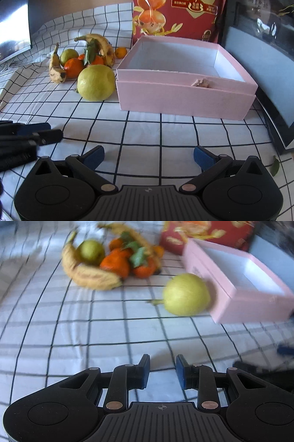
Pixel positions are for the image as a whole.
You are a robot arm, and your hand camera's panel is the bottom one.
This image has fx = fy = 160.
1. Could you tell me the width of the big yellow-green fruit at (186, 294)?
Around 6.2 centimeters, I'd say.
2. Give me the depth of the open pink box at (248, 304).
I'd say 21.6 centimeters.
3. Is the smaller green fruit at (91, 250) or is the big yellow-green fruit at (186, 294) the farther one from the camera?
the smaller green fruit
